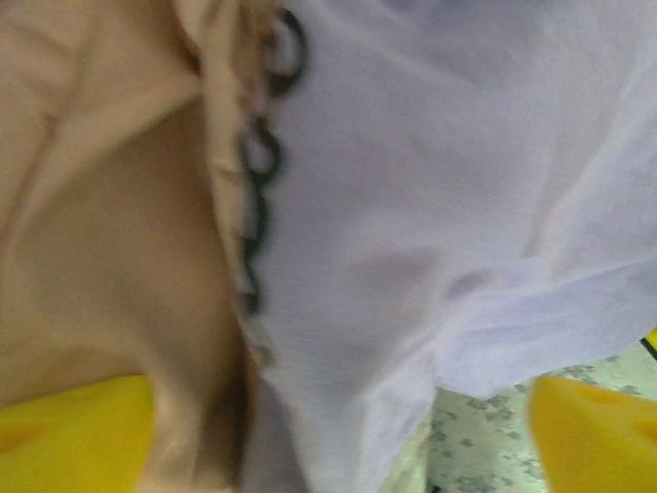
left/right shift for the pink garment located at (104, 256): left 4.6 centimetres
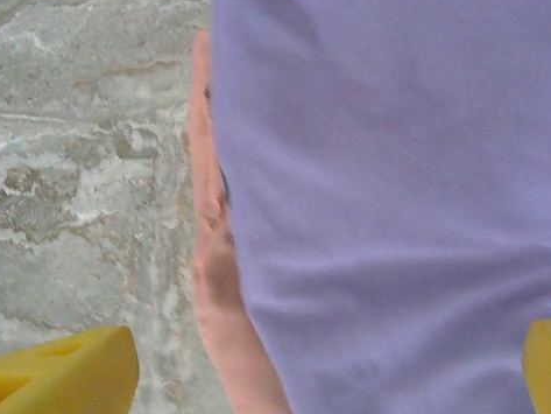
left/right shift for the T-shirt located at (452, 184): right 4.6 centimetres
